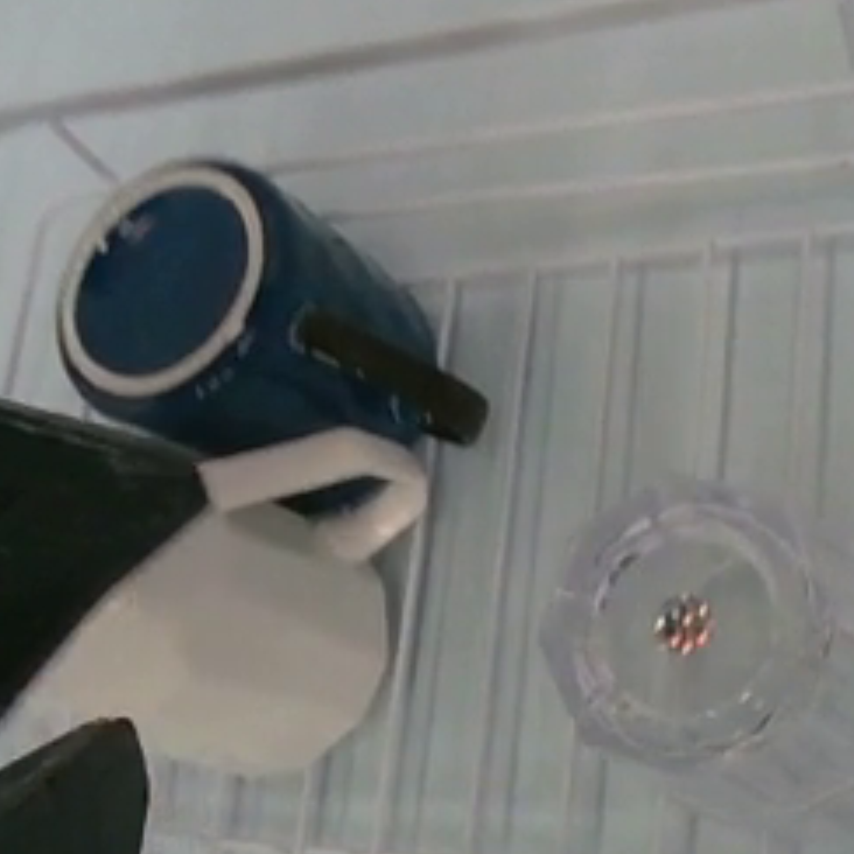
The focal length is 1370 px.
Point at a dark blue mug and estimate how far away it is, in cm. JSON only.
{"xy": [229, 327], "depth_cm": 36.8}
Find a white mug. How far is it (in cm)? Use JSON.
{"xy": [236, 645], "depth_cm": 36.4}
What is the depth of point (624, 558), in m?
0.30
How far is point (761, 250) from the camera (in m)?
0.43
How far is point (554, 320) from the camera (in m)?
0.45
